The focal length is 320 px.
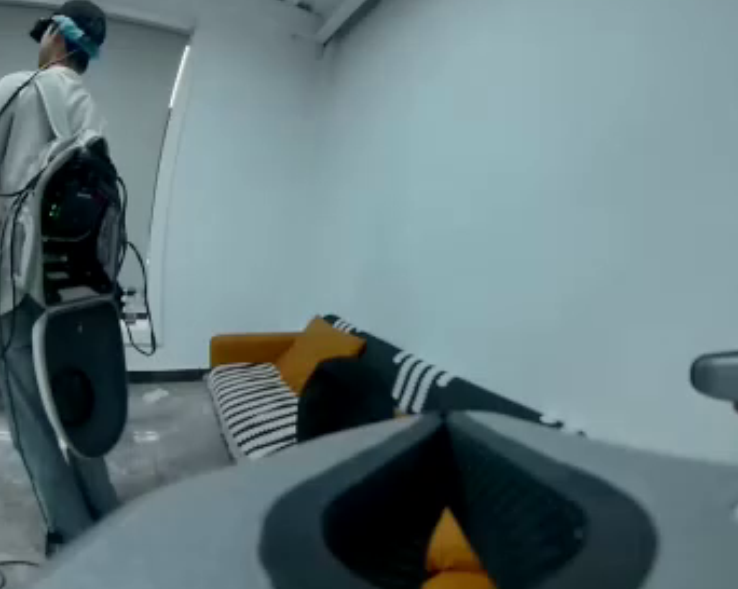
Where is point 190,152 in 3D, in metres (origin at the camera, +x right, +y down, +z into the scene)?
(-1.171, -0.875, 1.895)

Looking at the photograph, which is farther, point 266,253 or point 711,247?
point 266,253

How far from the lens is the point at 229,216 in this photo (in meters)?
2.093

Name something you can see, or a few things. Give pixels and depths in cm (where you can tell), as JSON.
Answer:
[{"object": "backpack", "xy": [339, 395], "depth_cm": 85.8}, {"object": "person", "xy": [5, 203]}]

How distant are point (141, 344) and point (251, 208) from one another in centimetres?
114.7

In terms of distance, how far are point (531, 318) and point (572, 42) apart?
86.1cm

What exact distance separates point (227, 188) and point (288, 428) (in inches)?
63.30

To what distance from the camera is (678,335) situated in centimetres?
51.6

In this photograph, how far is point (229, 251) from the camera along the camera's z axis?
2139 mm

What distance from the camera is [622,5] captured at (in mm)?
529

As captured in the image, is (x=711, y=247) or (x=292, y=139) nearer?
(x=711, y=247)

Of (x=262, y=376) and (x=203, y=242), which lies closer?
(x=262, y=376)

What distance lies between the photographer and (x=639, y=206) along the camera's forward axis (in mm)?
585

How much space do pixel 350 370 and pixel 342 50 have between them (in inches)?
88.20

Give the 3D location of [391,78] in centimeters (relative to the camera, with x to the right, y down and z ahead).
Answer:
(8.5, -111.5, 146.9)

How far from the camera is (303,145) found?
2217mm

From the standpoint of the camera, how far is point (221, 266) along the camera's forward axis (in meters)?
2.127

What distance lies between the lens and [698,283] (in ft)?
1.576
